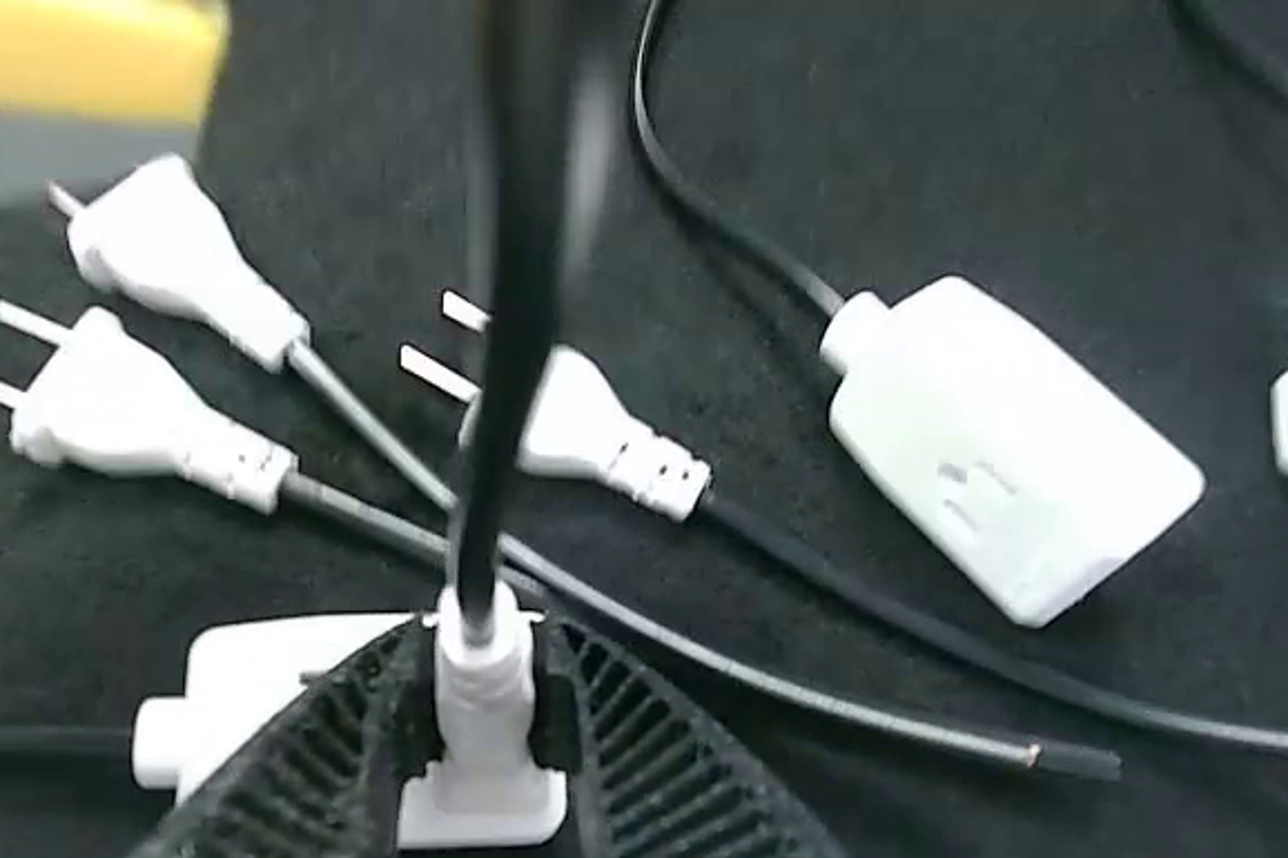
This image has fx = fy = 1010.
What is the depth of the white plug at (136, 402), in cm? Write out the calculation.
Real size ≈ 2.0 cm
Endpoints: (87, 467), (169, 361)
Size in pixels = √((169 - 87)² + (467 - 361)²) = 134 px
Depth = focal length · real size / size in pixels = 1010 · 2.0 / 134 = 15.1 cm
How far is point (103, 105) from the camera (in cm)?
7.5
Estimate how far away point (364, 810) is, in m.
0.10
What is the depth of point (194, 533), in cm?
15.6
